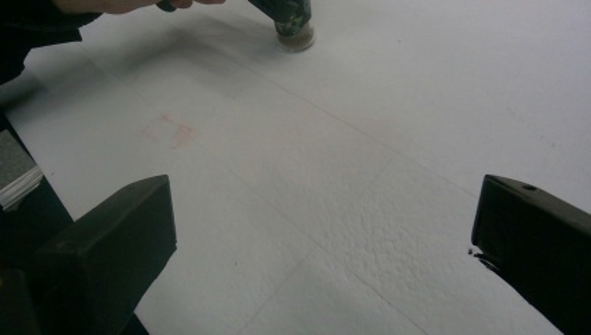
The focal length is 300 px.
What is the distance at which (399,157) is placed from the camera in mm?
227

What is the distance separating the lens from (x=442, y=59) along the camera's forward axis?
0.278 meters

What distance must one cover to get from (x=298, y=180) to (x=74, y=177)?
0.193 m

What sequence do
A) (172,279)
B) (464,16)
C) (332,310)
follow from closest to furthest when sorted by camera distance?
1. (332,310)
2. (172,279)
3. (464,16)

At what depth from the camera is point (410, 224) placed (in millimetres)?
198

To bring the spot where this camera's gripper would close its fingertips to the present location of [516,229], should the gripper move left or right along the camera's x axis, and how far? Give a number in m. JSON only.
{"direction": "right", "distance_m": 0.048}

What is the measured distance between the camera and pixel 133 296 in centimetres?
6.9

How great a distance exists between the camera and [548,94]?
24.2 centimetres

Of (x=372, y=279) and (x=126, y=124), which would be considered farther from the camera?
(x=126, y=124)

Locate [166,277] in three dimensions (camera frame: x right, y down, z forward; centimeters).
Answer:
(-8.5, 7.3, 20.0)

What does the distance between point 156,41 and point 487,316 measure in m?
0.401

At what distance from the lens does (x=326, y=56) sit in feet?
0.986

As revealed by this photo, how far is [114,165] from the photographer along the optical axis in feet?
0.848

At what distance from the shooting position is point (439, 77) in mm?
266

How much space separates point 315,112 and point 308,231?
0.107m

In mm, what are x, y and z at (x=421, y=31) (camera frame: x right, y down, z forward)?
(127, -136, 302)

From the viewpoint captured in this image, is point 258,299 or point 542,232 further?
point 258,299

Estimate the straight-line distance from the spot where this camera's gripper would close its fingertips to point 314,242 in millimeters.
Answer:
98

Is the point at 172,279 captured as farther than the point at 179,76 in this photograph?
No

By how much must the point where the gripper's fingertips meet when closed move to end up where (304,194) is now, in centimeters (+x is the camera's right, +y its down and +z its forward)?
(-0.2, 1.3, 10.8)

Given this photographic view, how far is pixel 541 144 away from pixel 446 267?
12.2 centimetres

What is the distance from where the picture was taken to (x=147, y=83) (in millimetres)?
314

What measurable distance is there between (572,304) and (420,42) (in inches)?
11.04

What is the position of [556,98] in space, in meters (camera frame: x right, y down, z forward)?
(0.208, -0.054, 0.238)

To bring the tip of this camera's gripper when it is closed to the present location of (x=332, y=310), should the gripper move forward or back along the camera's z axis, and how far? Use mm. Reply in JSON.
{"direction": "forward", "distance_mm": 64}

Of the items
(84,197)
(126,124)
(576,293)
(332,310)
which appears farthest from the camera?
(126,124)

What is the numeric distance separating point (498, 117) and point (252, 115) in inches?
7.84
